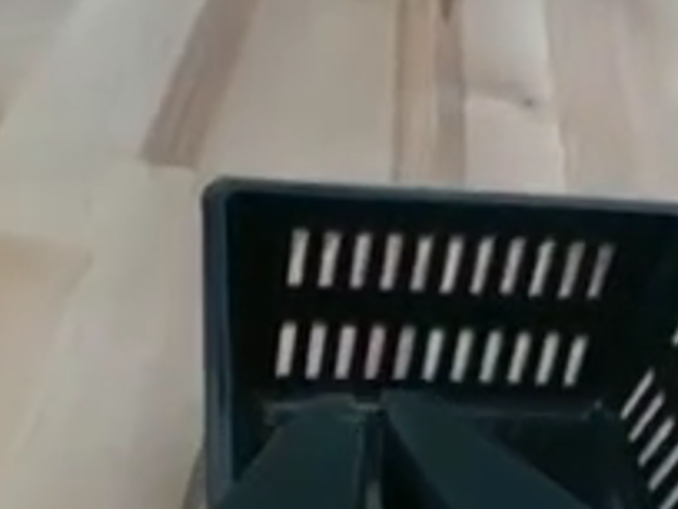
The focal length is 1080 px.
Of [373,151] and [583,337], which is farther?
[373,151]

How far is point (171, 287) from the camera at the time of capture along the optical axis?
0.900ft

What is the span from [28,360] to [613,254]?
5.30 inches

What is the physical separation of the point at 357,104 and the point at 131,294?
120 millimetres

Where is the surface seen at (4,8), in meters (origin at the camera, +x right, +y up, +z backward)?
(-0.118, 0.087, -0.373)

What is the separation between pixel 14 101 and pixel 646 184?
19.9cm

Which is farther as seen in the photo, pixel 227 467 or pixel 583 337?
pixel 583 337

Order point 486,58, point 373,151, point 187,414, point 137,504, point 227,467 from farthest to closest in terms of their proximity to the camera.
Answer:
point 486,58 → point 373,151 → point 187,414 → point 137,504 → point 227,467

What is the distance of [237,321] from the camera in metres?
0.230

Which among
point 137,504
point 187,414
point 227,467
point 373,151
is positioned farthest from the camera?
point 373,151

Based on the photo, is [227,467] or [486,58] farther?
[486,58]

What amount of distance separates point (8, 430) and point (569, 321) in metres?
0.127

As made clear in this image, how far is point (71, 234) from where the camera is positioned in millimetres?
285

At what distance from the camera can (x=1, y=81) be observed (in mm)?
337

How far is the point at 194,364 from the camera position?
10.03 inches

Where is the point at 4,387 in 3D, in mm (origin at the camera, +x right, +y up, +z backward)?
(-76, -30, -240)

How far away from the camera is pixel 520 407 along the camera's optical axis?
0.833 ft

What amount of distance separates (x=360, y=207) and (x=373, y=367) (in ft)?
0.133

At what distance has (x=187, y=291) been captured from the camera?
0.274 metres

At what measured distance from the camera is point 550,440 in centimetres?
25.0

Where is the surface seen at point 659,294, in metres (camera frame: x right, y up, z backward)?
(0.070, -0.009, -0.240)

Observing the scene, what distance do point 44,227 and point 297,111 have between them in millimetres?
99

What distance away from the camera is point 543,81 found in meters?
0.386
